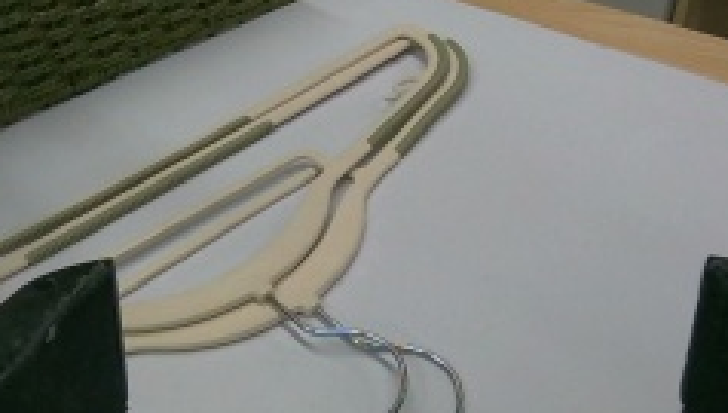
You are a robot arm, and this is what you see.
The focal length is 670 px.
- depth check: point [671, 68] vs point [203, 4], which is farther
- It would be point [203, 4].
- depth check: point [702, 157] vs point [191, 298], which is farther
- It would be point [702, 157].
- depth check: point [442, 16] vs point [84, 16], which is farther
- It would be point [442, 16].
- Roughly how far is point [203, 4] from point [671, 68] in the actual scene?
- It comes to 30.4 cm.
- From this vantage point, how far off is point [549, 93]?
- 38.8 cm from the camera.
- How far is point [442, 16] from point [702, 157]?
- roughly 21.3 cm
